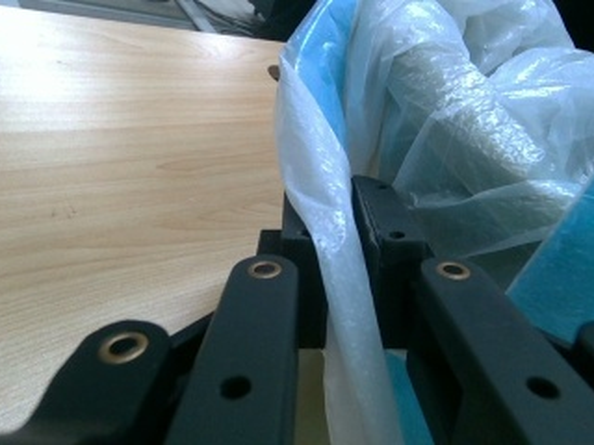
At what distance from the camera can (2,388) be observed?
186mm

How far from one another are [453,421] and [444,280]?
0.93 inches

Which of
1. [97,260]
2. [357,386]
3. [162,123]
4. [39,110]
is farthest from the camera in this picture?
[162,123]

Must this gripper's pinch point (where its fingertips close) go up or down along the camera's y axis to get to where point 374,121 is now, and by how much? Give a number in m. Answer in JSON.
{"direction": "up", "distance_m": 0.035}

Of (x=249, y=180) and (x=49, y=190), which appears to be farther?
(x=249, y=180)

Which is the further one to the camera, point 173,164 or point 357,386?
point 173,164

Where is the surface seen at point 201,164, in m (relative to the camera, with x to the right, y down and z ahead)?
(-0.079, -0.049, 0.338)

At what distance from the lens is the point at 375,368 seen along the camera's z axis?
0.267 feet

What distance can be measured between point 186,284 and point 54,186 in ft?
0.349

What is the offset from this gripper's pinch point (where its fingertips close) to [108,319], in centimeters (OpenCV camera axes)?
(-11.2, 5.8, 11.7)

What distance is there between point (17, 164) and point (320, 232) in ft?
0.839

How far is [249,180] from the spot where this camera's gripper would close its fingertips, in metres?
0.251

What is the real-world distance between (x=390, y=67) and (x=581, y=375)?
0.402 feet

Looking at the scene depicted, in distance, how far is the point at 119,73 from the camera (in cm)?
37.1

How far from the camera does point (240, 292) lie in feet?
0.237

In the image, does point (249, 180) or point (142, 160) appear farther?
point (249, 180)

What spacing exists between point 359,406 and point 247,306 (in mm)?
34

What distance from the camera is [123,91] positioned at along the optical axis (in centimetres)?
35.6

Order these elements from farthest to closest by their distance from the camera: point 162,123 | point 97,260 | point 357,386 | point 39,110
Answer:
point 162,123 → point 39,110 → point 97,260 → point 357,386

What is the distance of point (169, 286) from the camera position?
254 mm

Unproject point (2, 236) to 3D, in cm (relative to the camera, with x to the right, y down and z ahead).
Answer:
(-16.4, 0.8, 23.0)

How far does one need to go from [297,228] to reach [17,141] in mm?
266

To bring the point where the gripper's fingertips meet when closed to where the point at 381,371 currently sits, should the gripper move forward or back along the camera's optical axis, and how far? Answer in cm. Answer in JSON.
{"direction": "back", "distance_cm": 2.6}

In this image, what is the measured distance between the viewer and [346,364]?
83mm

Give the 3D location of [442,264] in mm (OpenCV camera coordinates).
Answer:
(29, 8, 79)

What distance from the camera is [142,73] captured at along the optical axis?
386 mm

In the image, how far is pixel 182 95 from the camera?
0.391m
